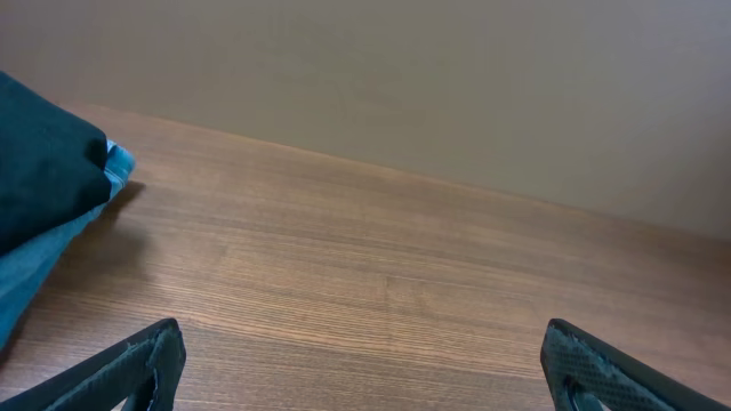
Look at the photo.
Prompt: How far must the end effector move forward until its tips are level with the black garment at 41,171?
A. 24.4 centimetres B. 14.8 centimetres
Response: B. 14.8 centimetres

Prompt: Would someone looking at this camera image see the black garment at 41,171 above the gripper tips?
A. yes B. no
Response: A. yes

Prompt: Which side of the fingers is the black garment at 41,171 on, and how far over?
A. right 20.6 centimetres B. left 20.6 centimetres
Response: B. left 20.6 centimetres

